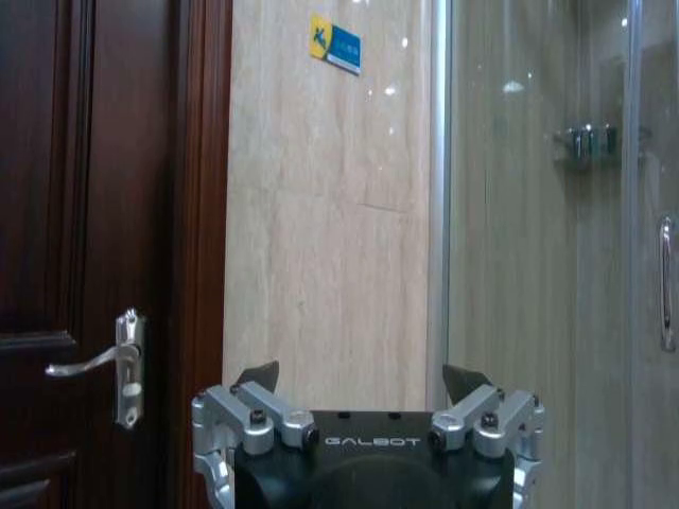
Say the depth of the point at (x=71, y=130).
53.2 cm
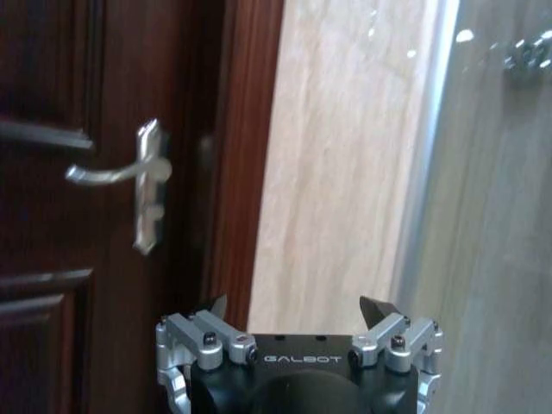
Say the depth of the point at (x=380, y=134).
60.6 cm
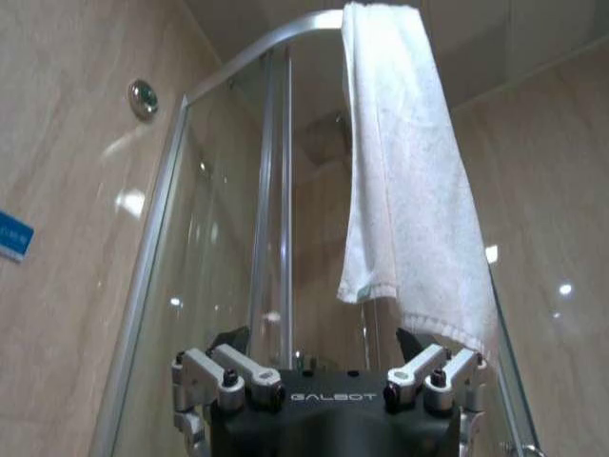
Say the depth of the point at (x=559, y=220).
119.0 cm
